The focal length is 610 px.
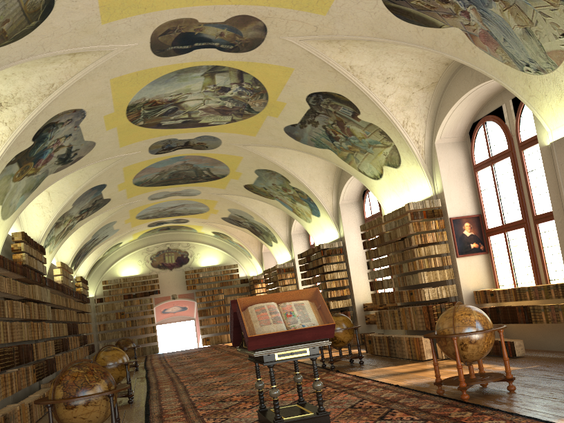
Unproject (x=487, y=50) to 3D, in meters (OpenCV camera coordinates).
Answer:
(3.71, -2.90, 11.20)

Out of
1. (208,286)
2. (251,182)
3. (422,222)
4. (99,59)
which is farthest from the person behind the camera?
(208,286)

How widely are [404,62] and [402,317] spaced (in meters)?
6.59

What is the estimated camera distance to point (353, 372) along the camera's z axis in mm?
14422

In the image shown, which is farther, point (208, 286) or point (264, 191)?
point (208, 286)

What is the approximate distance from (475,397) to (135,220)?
82.1 ft

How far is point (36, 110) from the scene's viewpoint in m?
12.8

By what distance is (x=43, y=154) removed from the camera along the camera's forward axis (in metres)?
15.1

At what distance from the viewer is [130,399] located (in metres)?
14.4

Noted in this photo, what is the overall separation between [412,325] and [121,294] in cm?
2602

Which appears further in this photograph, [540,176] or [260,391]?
[540,176]

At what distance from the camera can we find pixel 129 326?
3688cm

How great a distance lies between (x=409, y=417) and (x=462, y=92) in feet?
27.2

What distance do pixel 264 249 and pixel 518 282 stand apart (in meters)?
24.8

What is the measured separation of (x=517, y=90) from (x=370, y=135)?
17.7 ft

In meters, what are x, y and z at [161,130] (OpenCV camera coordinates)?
(-3.61, -2.43, 18.33)

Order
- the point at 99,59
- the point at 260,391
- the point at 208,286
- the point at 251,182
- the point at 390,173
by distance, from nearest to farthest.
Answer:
the point at 260,391 < the point at 99,59 < the point at 390,173 < the point at 251,182 < the point at 208,286

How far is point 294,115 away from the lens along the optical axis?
17289 mm

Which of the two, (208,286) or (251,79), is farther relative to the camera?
(208,286)

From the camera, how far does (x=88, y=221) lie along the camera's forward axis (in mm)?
27445

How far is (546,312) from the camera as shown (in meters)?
12.4

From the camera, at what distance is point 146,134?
60.1 ft

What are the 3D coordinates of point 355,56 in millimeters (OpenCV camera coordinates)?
(1629, -3436, 13701)
